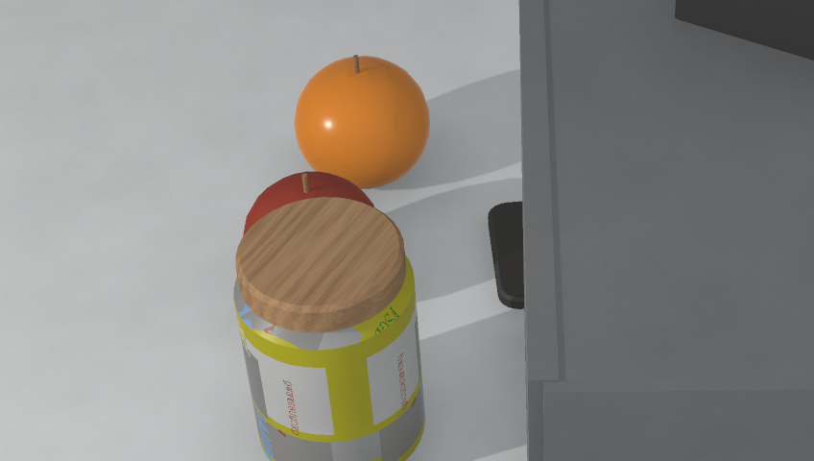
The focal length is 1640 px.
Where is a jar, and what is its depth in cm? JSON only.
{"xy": [330, 333], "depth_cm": 66.0}
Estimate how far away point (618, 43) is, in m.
0.495
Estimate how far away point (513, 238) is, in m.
0.827
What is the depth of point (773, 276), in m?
0.417
